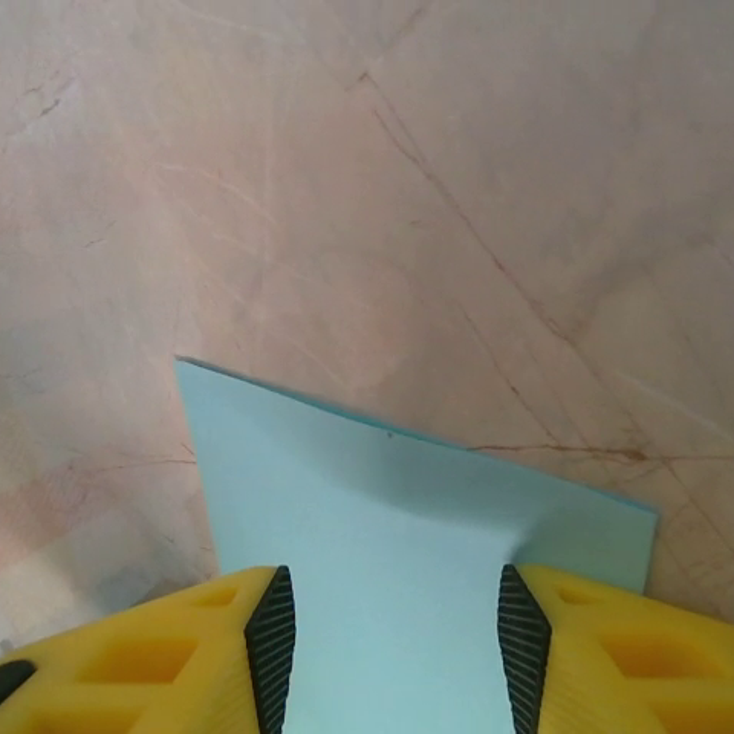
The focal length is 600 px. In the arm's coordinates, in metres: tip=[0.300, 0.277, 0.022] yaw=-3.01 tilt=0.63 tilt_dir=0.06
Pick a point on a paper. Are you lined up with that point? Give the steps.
Paper: pixel (393, 520)
Going straight down, the gripper lands at: (433, 555)
Error right in the image ≈ -0.009 m
Error up in the image ≈ 0.004 m
Image right, in the arm's axes = (cos(yaw), sin(yaw)) = (cos(-3.01), sin(-3.01)) = (-0.991, -0.131)
Image up, in the arm's axes = (-sin(yaw), cos(yaw)) = (0.131, -0.991)
Move = error right × image right + error up × image up = -0.009 × (-0.991, -0.131) + 0.004 × (0.131, -0.991) = (0.009, -0.003) m
Target = tip + move = (0.300, 0.277) + (0.009, -0.003) = (0.309, 0.274) m
Distance to move = √(0.009² + (-0.003)²) = 0.009 m
Lined up (within 0.02 m)? 0.009 < 0.02, so yes
